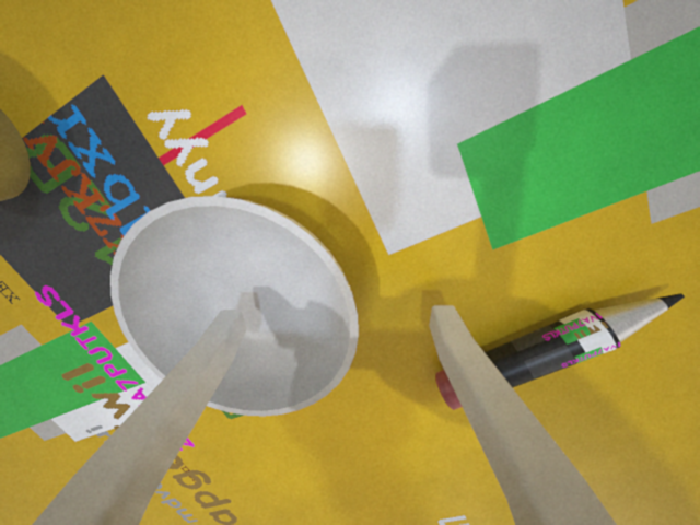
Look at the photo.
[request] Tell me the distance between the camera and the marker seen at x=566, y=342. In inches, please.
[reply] Approximately 4.6 inches.
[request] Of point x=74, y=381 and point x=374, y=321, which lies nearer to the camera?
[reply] Point x=374, y=321 is the nearer one.
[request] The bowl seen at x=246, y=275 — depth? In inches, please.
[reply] I'd say 5.1 inches.
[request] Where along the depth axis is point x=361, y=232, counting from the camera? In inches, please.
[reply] 4.8 inches from the camera.
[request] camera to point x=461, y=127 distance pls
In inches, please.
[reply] Close to 4.1 inches.
